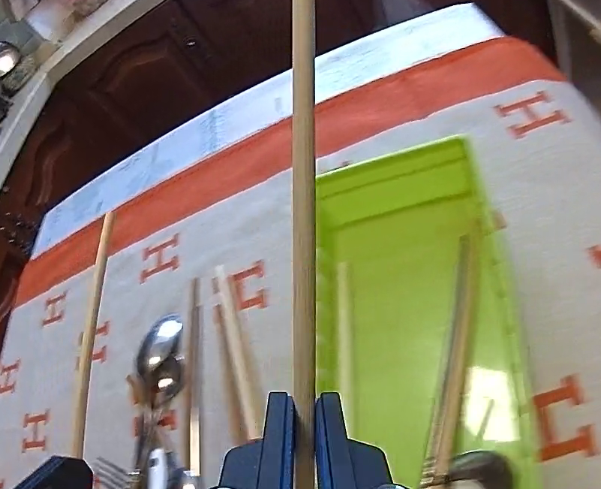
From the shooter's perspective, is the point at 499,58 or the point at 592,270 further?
the point at 499,58

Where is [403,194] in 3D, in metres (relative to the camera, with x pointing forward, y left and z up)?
(0.310, -0.070, 0.035)

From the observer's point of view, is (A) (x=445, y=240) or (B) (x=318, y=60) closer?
(A) (x=445, y=240)

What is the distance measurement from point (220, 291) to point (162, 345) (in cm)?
6.5

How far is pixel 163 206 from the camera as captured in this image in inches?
18.62

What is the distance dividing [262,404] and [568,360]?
0.189 meters

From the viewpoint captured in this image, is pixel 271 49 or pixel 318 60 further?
pixel 271 49

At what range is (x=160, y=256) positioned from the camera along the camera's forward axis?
0.426m

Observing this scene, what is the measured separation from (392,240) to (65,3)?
4.296 feet

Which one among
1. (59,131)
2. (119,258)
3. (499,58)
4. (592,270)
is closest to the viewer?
(592,270)

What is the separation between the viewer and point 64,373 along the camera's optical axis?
40.6cm

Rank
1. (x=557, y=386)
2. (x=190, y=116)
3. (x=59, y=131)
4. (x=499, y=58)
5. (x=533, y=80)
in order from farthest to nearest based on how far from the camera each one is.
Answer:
(x=190, y=116), (x=59, y=131), (x=499, y=58), (x=533, y=80), (x=557, y=386)

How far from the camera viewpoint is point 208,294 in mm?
366

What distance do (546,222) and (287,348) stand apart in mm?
190

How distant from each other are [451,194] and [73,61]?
0.943 meters

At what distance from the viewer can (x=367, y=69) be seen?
451 mm

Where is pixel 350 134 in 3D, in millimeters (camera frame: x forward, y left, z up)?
(395, -43, 97)

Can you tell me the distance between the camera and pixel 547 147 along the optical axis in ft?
0.960

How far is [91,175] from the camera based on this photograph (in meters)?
0.984

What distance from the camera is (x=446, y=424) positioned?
0.212 metres

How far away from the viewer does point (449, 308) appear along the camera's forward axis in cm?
26.1

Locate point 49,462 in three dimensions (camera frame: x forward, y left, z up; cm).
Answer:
(15.8, 10.8, -9.0)

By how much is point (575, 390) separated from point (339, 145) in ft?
0.894
